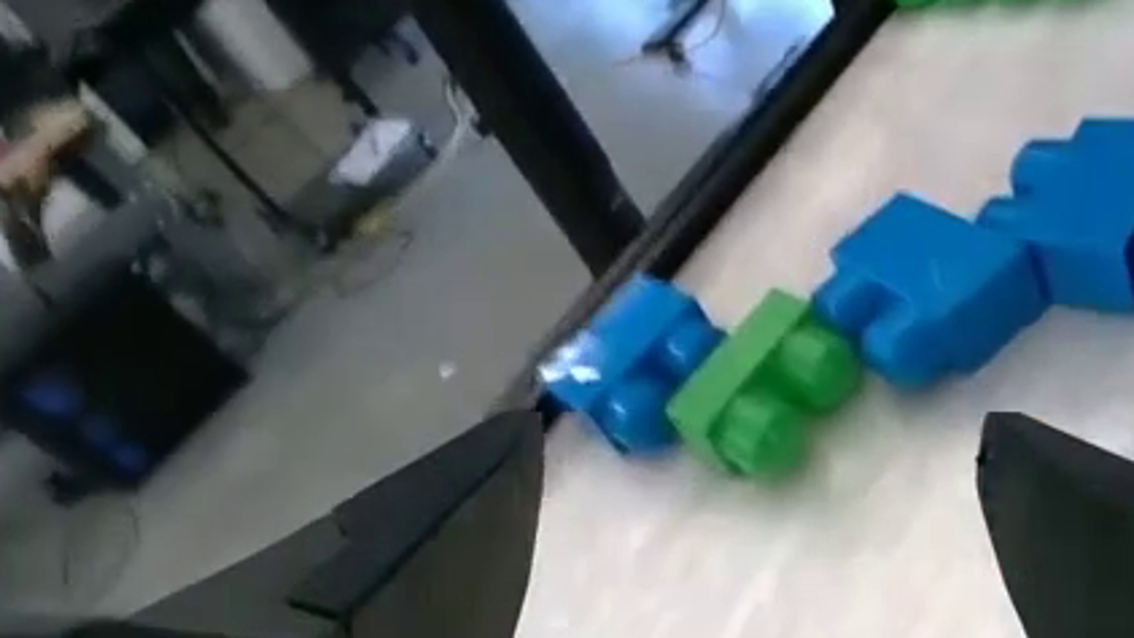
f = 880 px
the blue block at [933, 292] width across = 0.068 metres
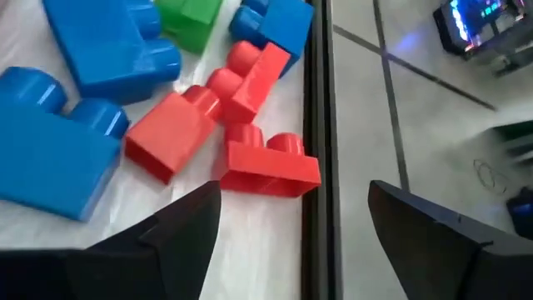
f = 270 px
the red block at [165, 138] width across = 0.033 metres
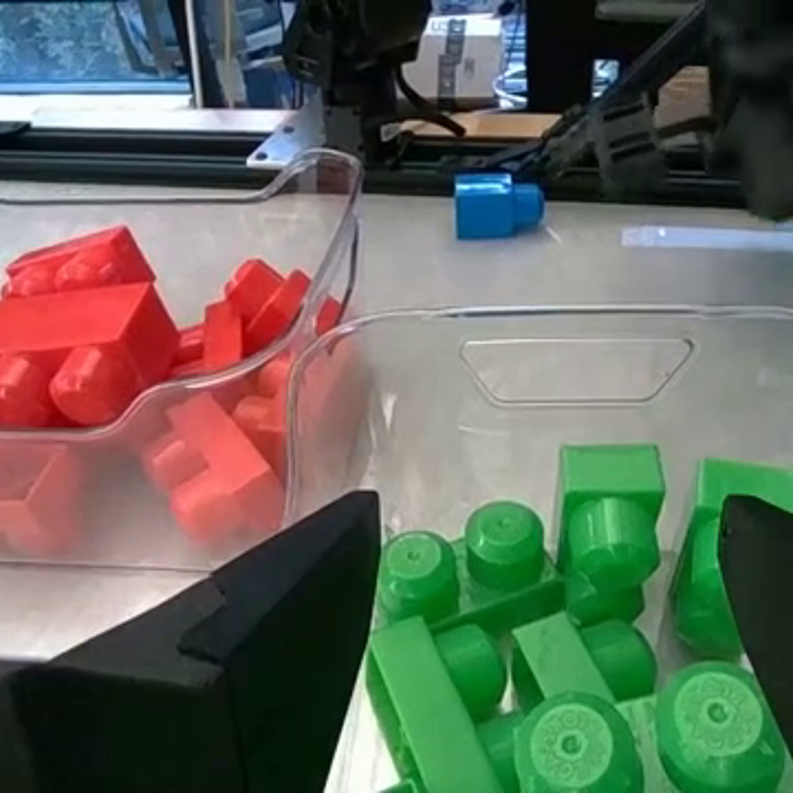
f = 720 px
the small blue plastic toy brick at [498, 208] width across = 0.039 metres
